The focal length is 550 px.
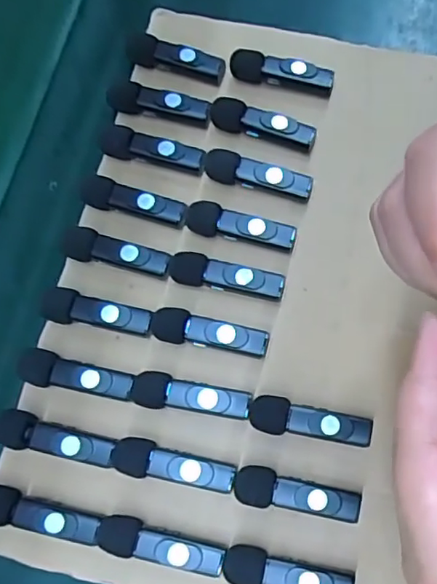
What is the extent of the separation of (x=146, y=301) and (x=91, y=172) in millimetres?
87

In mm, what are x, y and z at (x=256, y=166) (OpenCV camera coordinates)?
(25, -74, 330)

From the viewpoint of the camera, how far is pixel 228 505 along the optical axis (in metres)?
0.29

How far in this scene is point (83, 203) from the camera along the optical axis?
1.152 feet

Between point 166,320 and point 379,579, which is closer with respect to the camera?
point 379,579

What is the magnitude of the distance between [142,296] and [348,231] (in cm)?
12.9

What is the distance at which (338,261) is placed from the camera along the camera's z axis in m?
0.32

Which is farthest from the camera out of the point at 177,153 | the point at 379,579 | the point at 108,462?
the point at 177,153

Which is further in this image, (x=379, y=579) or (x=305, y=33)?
(x=305, y=33)

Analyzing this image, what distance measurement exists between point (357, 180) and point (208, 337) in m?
0.13

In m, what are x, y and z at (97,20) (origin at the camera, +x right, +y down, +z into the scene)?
(-0.080, -0.189, 0.411)

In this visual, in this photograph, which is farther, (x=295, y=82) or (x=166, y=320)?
(x=295, y=82)

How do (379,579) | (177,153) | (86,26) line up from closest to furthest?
1. (379,579)
2. (177,153)
3. (86,26)

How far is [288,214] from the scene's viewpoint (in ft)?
1.10

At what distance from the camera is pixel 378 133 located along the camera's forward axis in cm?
33.8

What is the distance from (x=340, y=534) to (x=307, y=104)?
25.9 cm

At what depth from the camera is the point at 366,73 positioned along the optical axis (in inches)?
13.82

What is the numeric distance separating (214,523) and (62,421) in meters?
0.10

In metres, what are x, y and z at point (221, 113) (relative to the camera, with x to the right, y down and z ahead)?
(0.004, -0.110, 0.349)

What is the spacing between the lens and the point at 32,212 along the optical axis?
0.36 metres

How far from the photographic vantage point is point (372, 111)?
34.7 cm

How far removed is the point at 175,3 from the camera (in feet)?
1.28

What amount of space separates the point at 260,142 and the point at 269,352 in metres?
0.13
